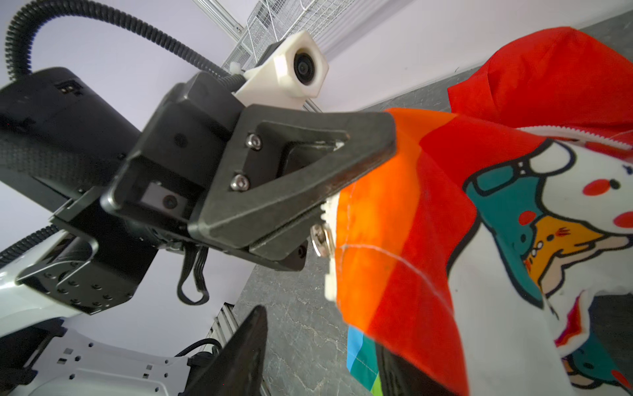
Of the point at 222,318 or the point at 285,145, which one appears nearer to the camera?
the point at 285,145

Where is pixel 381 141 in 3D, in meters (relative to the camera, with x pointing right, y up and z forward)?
(0.021, 0.016, 0.074)

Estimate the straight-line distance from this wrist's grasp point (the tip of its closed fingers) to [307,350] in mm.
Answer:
382

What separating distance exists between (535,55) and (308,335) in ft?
1.826

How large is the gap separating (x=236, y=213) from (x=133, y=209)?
41 mm

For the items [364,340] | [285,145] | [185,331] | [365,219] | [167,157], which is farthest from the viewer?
[185,331]

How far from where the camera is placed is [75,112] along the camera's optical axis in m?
0.122

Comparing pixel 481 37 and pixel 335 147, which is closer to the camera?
pixel 335 147

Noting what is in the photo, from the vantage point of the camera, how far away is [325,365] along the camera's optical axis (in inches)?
14.35

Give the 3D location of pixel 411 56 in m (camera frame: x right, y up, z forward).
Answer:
(0.224, 0.306, 0.541)

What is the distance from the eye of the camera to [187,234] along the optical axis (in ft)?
0.343

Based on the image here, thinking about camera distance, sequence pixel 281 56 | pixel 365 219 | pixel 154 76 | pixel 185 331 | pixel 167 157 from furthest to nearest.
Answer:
pixel 185 331, pixel 154 76, pixel 281 56, pixel 167 157, pixel 365 219

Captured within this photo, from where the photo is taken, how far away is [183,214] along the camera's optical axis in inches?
3.90

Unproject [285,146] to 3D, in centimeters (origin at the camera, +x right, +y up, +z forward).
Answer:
(-1.8, 2.2, 11.7)

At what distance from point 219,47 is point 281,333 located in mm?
789

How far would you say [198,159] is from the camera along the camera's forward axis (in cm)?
10.3

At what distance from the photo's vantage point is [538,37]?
0.324 m

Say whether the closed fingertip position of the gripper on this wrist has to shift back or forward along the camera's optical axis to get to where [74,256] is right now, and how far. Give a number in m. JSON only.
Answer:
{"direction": "forward", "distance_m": 0.050}

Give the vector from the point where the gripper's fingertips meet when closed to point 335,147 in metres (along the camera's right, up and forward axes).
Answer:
(0.008, 0.069, 0.004)

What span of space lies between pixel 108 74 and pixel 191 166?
0.720 metres

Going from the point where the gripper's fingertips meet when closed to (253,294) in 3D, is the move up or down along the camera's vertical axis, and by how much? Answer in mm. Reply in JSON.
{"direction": "down", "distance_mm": 227}

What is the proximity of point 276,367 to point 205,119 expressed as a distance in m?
0.490

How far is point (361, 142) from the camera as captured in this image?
0.078 meters

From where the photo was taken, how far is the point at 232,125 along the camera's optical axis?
0.113 metres

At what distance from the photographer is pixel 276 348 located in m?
0.465

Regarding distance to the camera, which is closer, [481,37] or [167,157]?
[167,157]

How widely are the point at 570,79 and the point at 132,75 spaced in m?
0.897
